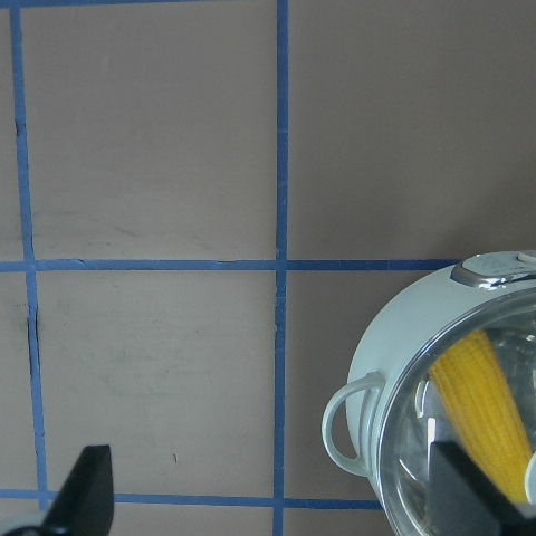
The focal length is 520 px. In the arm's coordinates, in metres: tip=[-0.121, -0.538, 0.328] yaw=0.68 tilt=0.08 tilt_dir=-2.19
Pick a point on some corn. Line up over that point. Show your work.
Corn: pixel (466, 374)
Going straight down, the gripper lands at: (264, 287)
Offset right in the image ≈ 0.150 m
Offset up in the image ≈ -0.050 m
Image right, in the arm's axes = (cos(yaw), sin(yaw)) = (cos(0.68), sin(0.68)) = (0.778, 0.629)
Image up, in the arm's axes = (-sin(yaw), cos(yaw)) = (-0.629, 0.778)
Move = offset right * image right + offset up * image up = 0.150 * (0.778, 0.629) + (-0.050) * (-0.629, 0.778) = (0.148, 0.055) m
Goal = tip + move = (-0.121, -0.538) + (0.148, 0.055) = (0.027, -0.483) m
Length of the move = sqrt(0.148^2 + 0.055^2) = 0.158 m
Lined up to begin with (within 0.02 m)? 0.158 >= 0.02, so no
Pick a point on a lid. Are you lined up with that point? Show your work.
Lid: pixel (491, 388)
Going straight down, the gripper lands at: (264, 287)
Offset right in the image ≈ 0.169 m
Offset up in the image ≈ -0.061 m
Image right, in the arm's axes = (cos(yaw), sin(yaw)) = (cos(0.68), sin(0.68)) = (0.778, 0.629)
Image up, in the arm's axes = (-sin(yaw), cos(yaw)) = (-0.629, 0.778)
Move = offset right * image right + offset up * image up = 0.169 * (0.778, 0.629) + (-0.061) * (-0.629, 0.778) = (0.170, 0.059) m
Goal = tip + move = (-0.121, -0.538) + (0.170, 0.059) = (0.049, -0.479) m
Length of the move = sqrt(0.170^2 + 0.059^2) = 0.180 m
Lined up (within 0.02 m)? 0.180 >= 0.02, so no
